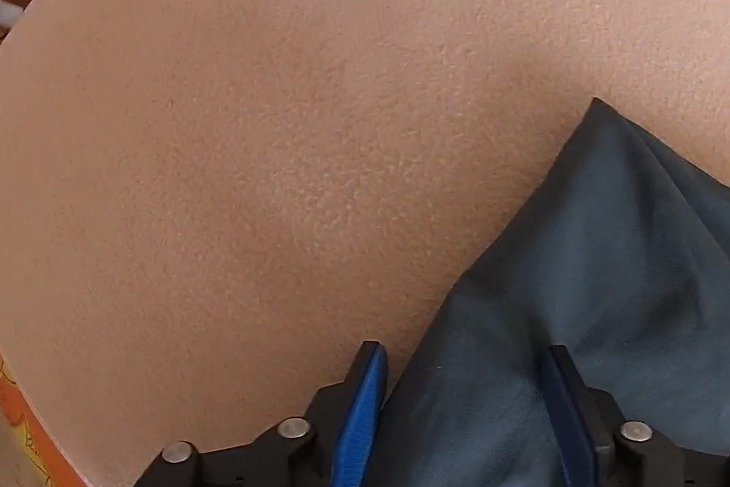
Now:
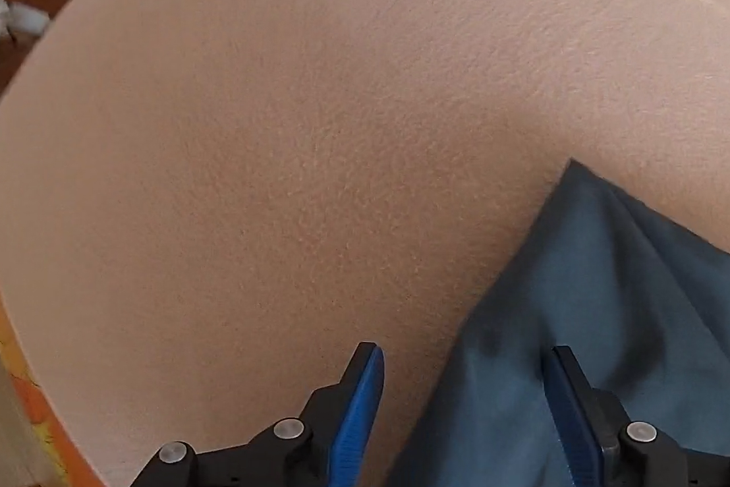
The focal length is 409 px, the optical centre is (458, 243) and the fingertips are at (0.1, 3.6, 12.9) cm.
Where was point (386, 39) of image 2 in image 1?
out of view
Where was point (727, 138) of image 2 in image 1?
out of view
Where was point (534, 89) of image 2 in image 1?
[544, 37]
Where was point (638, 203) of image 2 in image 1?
[662, 144]
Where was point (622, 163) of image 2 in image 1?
[636, 110]
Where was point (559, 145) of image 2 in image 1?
[573, 91]
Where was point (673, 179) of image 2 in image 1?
[686, 128]
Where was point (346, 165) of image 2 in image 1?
[350, 112]
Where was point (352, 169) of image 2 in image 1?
[357, 116]
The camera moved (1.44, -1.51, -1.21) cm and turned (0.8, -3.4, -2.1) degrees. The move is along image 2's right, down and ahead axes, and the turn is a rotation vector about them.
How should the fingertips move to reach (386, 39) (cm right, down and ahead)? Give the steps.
Match in image 1: out of view, so can't triangulate
Depth by eye ≈ 15.8 cm
Right of the camera ≈ -3.1 cm
Down from the camera ≈ -8.8 cm
From the fingertips = (right, down, depth) − fingertips = (-3.1, -8.8, 15.8) − (0.1, 3.6, 12.9) = (-3.2, -12.4, 2.9) cm
Between the fingers? no
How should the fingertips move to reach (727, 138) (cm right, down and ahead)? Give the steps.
Match in image 1: out of view, so can't triangulate
Depth by eye ≈ 15.5 cm
Right of the camera ≈ 12.4 cm
Down from the camera ≈ -4.9 cm
From the fingertips = (right, down, depth) − fingertips = (12.4, -4.9, 15.5) − (0.1, 3.6, 12.9) = (12.3, -8.5, 2.6) cm
Between the fingers? no
